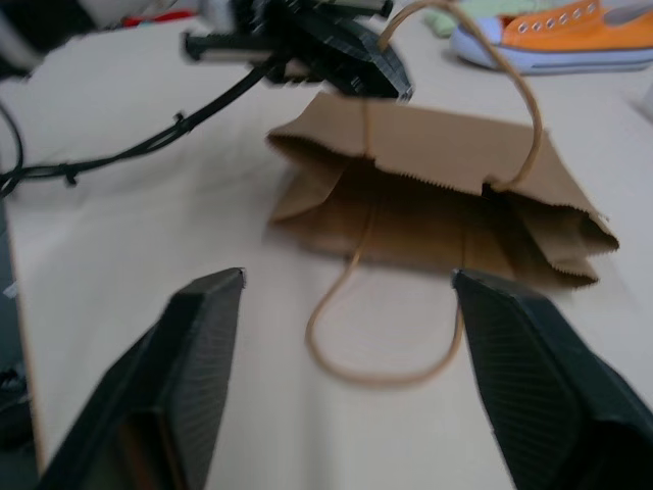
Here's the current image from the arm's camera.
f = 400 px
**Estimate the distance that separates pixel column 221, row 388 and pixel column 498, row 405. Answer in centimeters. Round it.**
The distance is about 5 cm.

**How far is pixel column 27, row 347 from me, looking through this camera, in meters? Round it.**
It's 0.24 m away.

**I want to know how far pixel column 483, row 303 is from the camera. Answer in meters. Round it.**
Pixel column 483, row 303 sits about 0.09 m away.

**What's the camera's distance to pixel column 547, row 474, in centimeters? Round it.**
6 cm or so.

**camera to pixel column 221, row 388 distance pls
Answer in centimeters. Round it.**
Around 8 cm.

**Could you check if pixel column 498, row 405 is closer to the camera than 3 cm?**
Nope.

